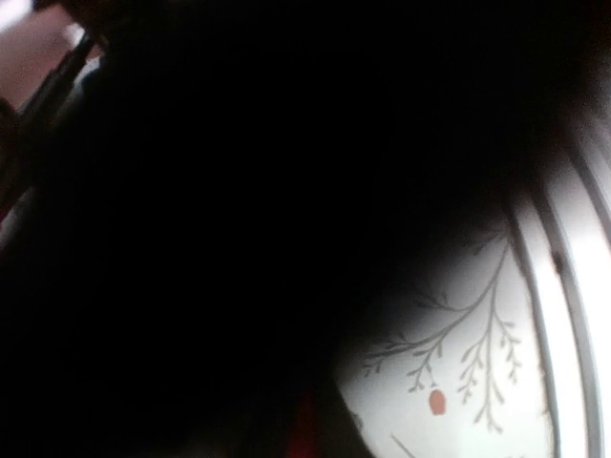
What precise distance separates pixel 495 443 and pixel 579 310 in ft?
0.18

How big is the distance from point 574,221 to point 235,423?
0.462 feet

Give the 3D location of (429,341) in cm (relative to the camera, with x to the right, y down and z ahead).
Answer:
(4.1, 3.8, 9.5)

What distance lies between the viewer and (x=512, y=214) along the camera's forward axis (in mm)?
106

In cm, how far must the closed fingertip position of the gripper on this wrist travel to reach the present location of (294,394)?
1.5

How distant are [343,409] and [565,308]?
0.274 feet

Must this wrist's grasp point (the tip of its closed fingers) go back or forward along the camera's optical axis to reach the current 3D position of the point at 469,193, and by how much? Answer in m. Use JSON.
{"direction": "forward", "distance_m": 0.021}

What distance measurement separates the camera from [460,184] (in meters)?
0.12

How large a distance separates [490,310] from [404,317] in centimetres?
3.0

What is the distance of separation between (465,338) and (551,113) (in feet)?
0.39

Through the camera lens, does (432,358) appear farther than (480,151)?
No

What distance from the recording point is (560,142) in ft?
0.37

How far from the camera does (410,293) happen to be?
0.10m

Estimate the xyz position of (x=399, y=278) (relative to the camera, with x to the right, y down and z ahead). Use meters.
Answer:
(0.033, 0.019, 0.108)

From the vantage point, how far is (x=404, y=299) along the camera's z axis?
10.4 cm

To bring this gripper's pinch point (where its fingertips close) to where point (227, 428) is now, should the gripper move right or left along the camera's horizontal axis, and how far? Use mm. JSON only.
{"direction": "left", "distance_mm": 23}

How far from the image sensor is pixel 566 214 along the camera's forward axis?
0.10 m

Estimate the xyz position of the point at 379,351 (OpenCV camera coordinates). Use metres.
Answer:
(0.025, 0.041, 0.098)

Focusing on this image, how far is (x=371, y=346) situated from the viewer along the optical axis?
0.327ft

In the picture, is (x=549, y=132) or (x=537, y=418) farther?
(x=549, y=132)

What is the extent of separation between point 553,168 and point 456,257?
63 millimetres

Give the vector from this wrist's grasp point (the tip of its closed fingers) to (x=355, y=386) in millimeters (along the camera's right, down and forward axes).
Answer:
(17, 0, 1)

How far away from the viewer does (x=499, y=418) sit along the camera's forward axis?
0.250 feet

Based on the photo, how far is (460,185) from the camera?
0.385 ft

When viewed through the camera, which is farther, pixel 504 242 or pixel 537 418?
pixel 504 242
